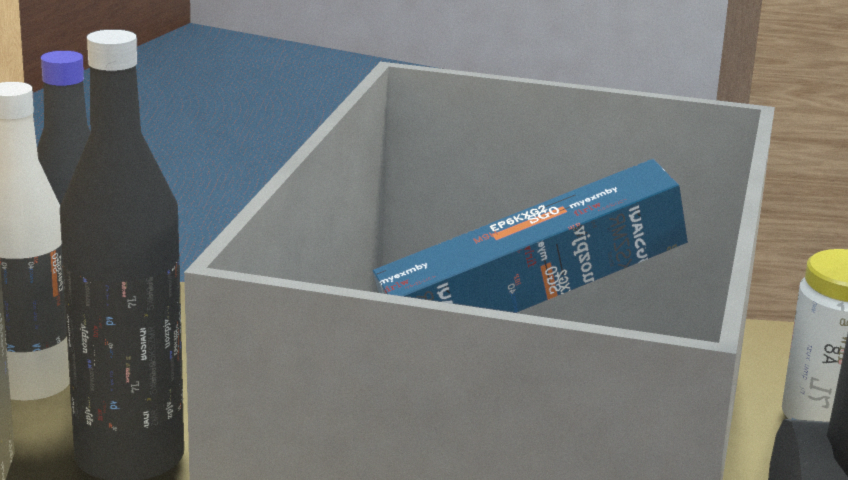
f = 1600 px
- How much is the distance from the box at pixel (548, 245) to the bottle at pixel (121, 284)? Roughly is fine. Tell me briefly.
- approx 274 millimetres
- I'm wondering how far point (140, 409) is from point (426, 424). Roughly is fine. Tell me briefly.
- It's about 267 millimetres.
- What is the depth value of the bottle at pixel (121, 284)? Roughly is fine. Tell me briefly.
- About 1021 millimetres.
- Let me know the depth of the box at pixel (548, 245). Roughly is fine. Tell me briefly.
- Roughly 1015 millimetres.
- quick q: point (95, 326) under 700 millimetres from the cam? (yes/no)
- No.
- Please determine how far apart point (337, 204) and point (126, 266) are. Roughly is fine. Tell me briefly.
- Best guess: 176 millimetres.
